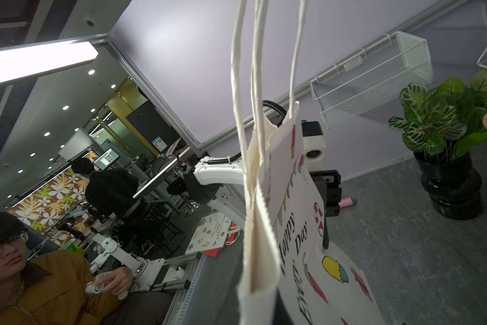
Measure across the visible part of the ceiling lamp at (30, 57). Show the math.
Real size: about 8.3 cm
Opposite edges: (28, 45), (34, 76)
Apparent size = sqrt((34 - 28)^2 + (76 - 45)^2) = 32 px
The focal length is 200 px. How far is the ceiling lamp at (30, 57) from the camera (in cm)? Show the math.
Distance = focal length * real size / apparent size = 200 * 8.3 / 32 = 51.9 cm
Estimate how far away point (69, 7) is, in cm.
207.6
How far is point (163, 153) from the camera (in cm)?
101.1
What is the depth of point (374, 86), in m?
0.49
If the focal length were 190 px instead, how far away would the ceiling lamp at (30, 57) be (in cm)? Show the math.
Distance = focal length * real size / apparent size = 190 * 8.3 / 32 = 49.3 cm
